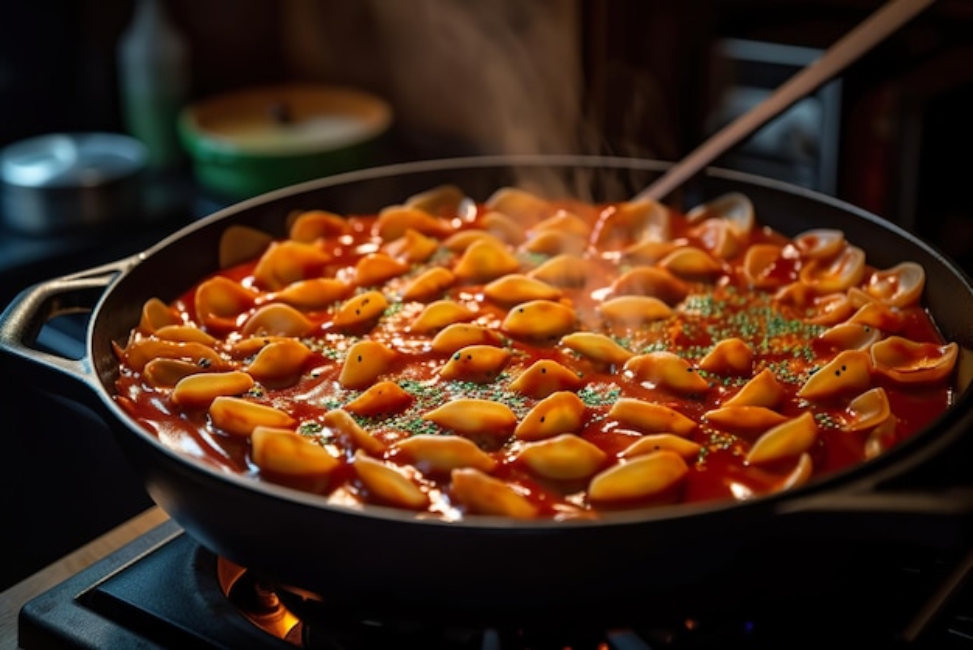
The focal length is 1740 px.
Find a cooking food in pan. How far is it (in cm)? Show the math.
Position in the image: (538, 353)
Edge pixels: (122, 359), (955, 353)
Size in pixels = √((955 - 122)² + (359 - 353)²) = 833 px
Real size ≈ 28.5 cm
Depth = focal length × real size / size in pixels = 1740 × 28.5 / 833 = 59.5 cm
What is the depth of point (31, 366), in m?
0.530
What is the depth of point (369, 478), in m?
0.513
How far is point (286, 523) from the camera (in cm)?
46.3
